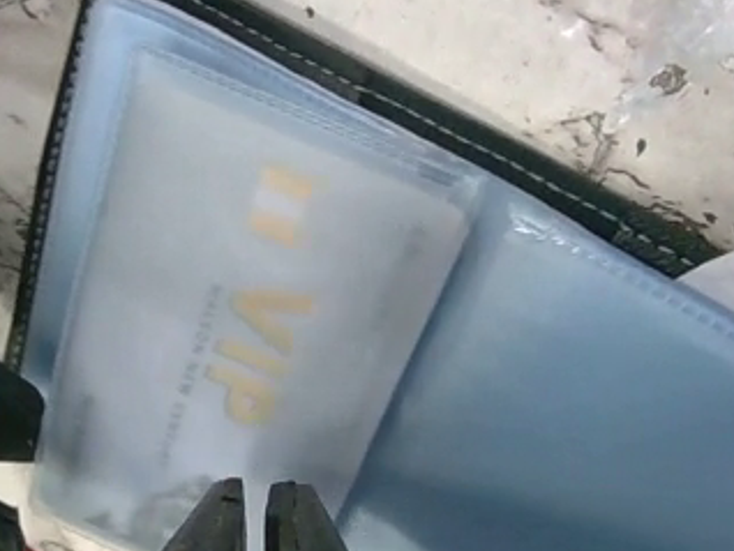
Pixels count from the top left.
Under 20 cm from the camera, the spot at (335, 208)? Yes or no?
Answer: yes
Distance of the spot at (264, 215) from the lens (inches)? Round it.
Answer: The spot at (264, 215) sits about 6 in away.
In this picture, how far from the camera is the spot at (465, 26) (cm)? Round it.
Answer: 14 cm from the camera.
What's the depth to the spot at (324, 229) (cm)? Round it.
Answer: Estimated at 14 cm.
